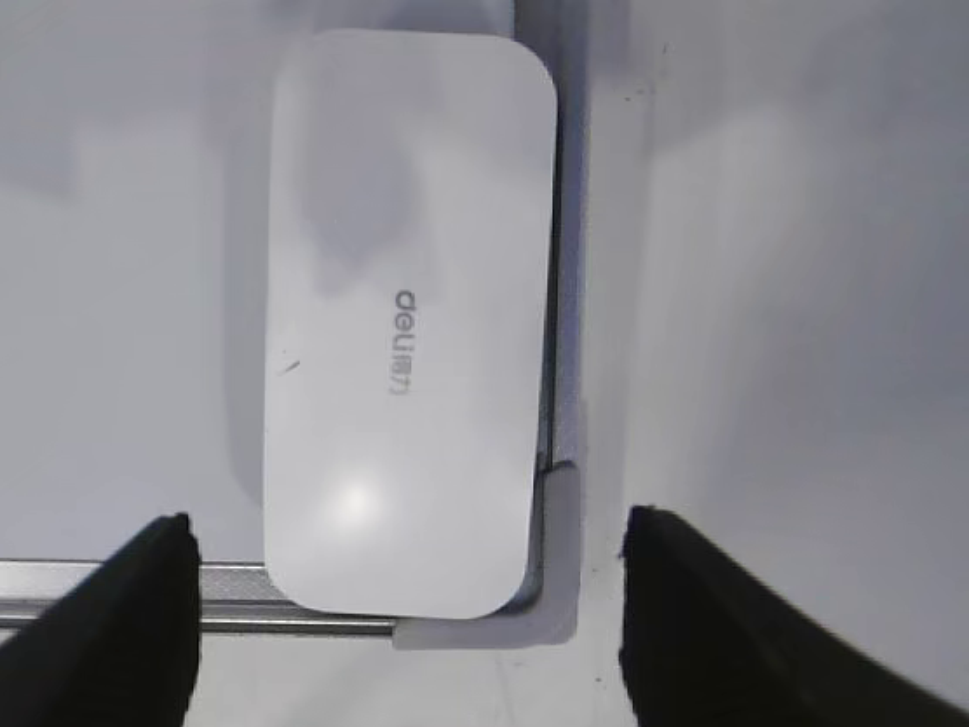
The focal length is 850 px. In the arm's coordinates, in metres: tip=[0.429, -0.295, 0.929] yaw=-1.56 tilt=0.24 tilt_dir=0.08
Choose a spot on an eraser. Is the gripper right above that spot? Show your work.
Eraser: at (408, 323)
Going straight down, the gripper lands at: (406, 444)
Offset right in the picture ~ 0.000 m
Offset up in the picture ~ 0.027 m
Picture right, in the arm's axes = (cos(yaw), sin(yaw)) = (cos(-1.56), sin(-1.56)) = (0.011, -1.000)
Picture up, in the arm's axes = (-sin(yaw), cos(yaw)) = (1.000, 0.011)
Move = offset right * picture right + offset up * picture up = 0.000 * (0.011, -1.000) + 0.027 * (1.000, 0.011) = (0.027, 0.000) m
New position = tip + move = (0.429, -0.295) + (0.027, 0.000) = (0.456, -0.295) m
Length of the move = sqrt(0.027**2 + 0.000**2) = 0.027 m
Lined up (within 0.02 m)? 0.027 >= 0.02, so no
